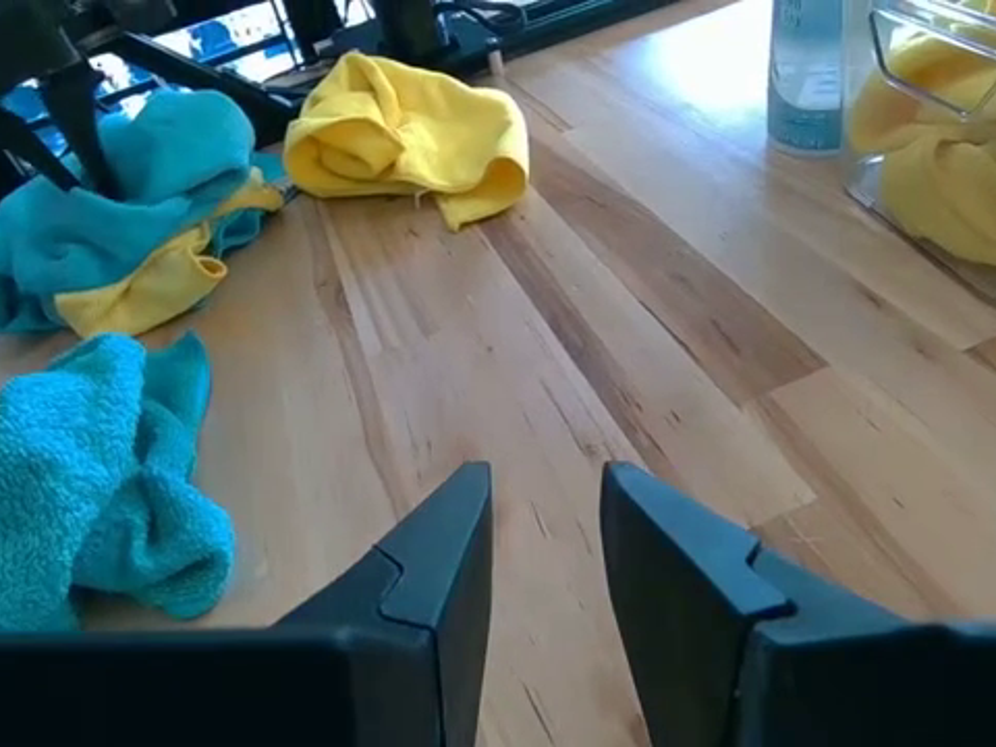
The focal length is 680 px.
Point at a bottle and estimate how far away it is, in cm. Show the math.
Location: (804, 111)
Edge pixels: (770, 77), (841, 77)
Size in pixels = 841 - 770 = 71 px
Real size: about 3.8 cm
Depth = focal length * real size / size in pixels = 680 * 3.8 / 71 = 36.4 cm
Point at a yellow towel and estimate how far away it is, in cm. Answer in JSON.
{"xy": [399, 133], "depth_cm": 45.3}
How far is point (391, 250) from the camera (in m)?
0.409
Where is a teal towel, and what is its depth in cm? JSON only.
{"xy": [61, 241], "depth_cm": 36.6}
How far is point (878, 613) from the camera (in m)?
0.062
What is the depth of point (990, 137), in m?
0.273
